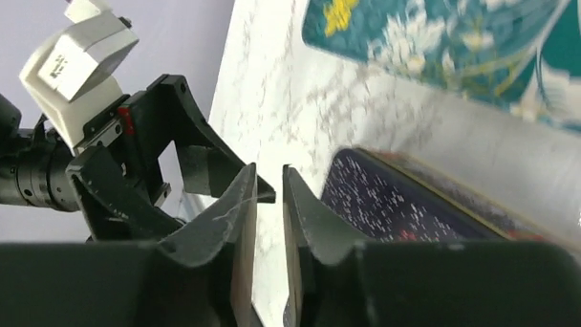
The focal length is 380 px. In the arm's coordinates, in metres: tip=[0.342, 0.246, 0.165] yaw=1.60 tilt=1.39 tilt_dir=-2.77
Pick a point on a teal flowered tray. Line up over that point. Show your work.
Teal flowered tray: pixel (469, 14)
Going straight down, the gripper lands at: (510, 196)
Error right in the image ≈ 0.002 m
Error up in the image ≈ 0.124 m
Image right, in the arm's axes = (cos(yaw), sin(yaw)) = (cos(1.60), sin(1.60)) = (-0.029, 1.000)
Image up, in the arm's axes = (-sin(yaw), cos(yaw)) = (-1.000, -0.029)
Move = error right * image right + error up * image up = 0.002 * (-0.029, 1.000) + 0.124 * (-1.000, -0.029) = (-0.124, -0.002) m
Target = tip + move = (0.342, 0.246) + (-0.124, -0.002) = (0.218, 0.244) m
Length of the move = sqrt((-0.124)^2 + (-0.002)^2) = 0.124 m
Lined up already (within 0.02 m)? 0.124 >= 0.02, so no
